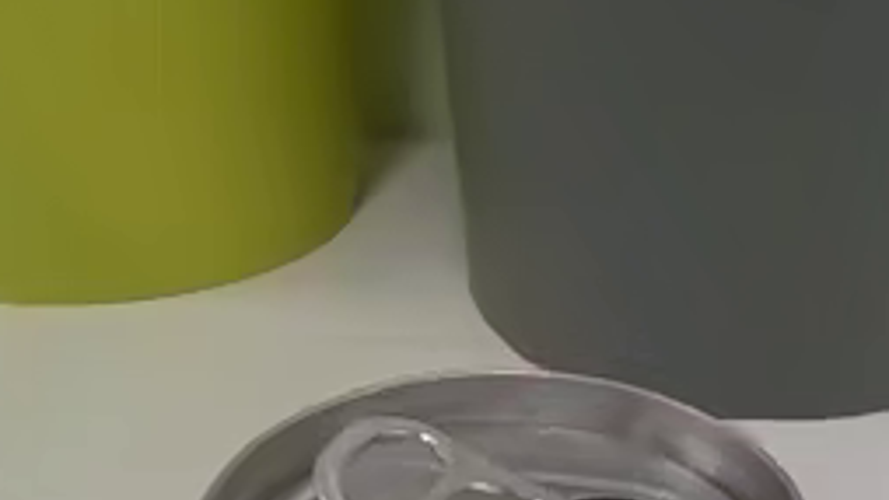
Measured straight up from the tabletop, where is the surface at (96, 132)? 0.054 meters
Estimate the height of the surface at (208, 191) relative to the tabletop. 0.031 meters
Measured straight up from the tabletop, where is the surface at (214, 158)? 0.041 meters
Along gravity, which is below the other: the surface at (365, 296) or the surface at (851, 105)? the surface at (365, 296)
